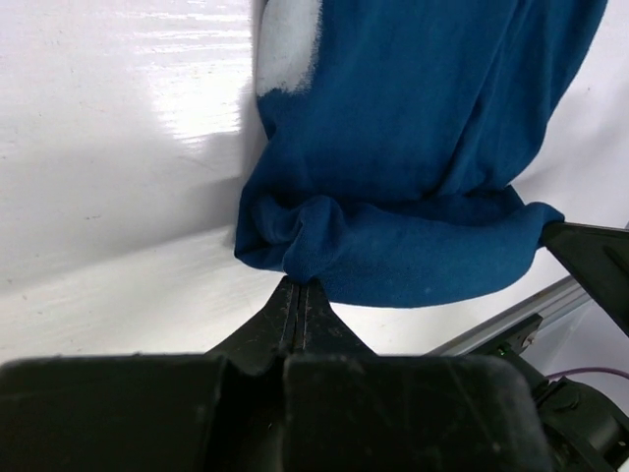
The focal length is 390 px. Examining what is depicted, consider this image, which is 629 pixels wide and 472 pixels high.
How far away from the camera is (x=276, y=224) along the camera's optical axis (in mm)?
151

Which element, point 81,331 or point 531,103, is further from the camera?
point 531,103

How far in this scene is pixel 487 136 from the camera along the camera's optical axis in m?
0.223

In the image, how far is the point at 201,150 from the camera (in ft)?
0.468

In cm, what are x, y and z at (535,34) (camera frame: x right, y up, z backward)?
(11.3, 10.7, -19.8)

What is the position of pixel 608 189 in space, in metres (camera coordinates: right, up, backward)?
(0.315, 0.056, -0.410)

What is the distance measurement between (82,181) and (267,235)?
69mm

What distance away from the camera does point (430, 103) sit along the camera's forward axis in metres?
0.186

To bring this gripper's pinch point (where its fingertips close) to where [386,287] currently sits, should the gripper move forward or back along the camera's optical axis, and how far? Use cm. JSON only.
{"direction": "forward", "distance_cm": 3.3}

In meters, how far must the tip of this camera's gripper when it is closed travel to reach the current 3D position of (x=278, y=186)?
0.043

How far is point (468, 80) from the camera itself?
0.618ft

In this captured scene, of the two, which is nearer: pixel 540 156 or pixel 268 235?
pixel 268 235

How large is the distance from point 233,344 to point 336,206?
92mm

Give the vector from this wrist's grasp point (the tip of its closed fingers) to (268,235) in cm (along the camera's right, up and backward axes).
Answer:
(-1.4, 1.9, -1.0)

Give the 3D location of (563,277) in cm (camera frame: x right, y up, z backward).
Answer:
(32.0, -4.7, -49.5)

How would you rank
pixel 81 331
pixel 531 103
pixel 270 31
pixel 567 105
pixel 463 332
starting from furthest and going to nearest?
pixel 463 332, pixel 567 105, pixel 531 103, pixel 81 331, pixel 270 31

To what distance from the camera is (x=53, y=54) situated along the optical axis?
105 mm

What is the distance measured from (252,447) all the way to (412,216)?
0.152m

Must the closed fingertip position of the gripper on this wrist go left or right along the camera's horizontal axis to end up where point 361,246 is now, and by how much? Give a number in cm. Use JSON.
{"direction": "right", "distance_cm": 2.5}

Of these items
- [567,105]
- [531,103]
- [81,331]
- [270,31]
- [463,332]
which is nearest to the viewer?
[270,31]

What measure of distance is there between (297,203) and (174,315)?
7.7 centimetres

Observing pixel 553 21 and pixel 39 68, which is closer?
pixel 39 68

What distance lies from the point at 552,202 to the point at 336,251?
28.3cm

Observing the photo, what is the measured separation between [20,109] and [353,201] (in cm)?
13.5

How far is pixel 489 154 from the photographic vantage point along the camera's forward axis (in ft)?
0.757

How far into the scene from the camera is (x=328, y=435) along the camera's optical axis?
0.030 m

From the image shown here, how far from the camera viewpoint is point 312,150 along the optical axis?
6.50 inches
